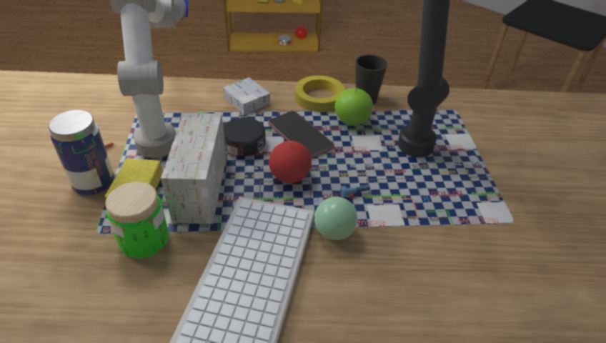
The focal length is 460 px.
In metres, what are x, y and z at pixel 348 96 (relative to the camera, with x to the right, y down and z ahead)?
(0.089, -0.148, 0.912)

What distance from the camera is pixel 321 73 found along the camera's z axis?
274.5 cm

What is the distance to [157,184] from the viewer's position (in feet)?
2.617

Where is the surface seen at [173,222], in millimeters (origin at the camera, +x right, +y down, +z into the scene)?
(-209, 82, 746)

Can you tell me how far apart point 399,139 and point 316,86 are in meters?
0.257

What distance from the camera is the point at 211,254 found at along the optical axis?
0.705m

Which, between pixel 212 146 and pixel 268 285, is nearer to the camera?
pixel 268 285

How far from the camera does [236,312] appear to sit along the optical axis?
2.017 ft

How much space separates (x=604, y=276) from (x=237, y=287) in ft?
1.789

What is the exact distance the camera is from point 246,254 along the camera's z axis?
0.685 m

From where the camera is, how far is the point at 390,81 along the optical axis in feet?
8.852

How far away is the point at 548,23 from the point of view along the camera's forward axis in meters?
2.265

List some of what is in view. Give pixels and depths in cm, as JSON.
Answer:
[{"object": "can", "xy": [244, 136], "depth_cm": 86.0}, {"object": "ball", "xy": [336, 218], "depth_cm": 68.7}, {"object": "box", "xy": [195, 168], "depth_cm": 69.7}, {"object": "jar", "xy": [81, 152], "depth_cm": 72.1}]

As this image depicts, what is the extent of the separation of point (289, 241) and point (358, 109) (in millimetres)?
328

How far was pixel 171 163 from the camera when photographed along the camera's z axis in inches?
27.68

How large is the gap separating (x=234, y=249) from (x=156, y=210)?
127 mm

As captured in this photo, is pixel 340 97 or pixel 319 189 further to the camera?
pixel 340 97

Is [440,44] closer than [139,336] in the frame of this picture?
No
